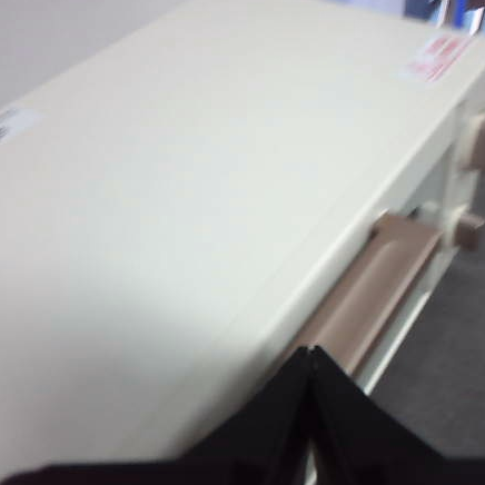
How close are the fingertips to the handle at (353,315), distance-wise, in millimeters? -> About 75 millimetres.
